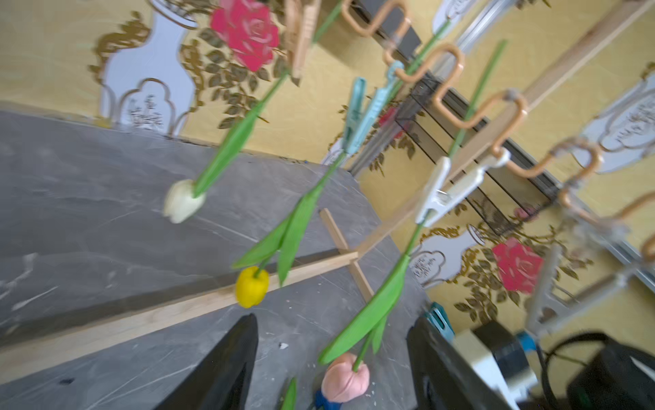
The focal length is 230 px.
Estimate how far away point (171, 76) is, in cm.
40.7
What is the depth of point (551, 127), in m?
0.566
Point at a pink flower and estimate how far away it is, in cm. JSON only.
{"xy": [519, 262], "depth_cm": 59.7}
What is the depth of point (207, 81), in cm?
44.1
